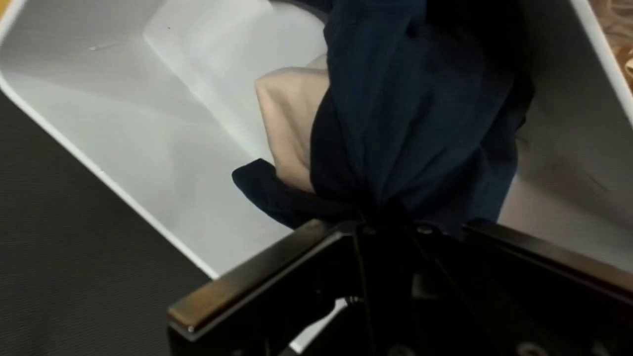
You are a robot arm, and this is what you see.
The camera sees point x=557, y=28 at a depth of 18.1 cm.
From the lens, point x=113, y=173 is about 26.6 cm away.
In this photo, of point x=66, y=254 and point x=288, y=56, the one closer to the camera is point x=66, y=254.
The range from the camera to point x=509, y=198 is 34.8 cm.
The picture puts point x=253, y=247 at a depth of 34.2 cm.
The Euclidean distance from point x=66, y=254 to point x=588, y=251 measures 39.9 cm.
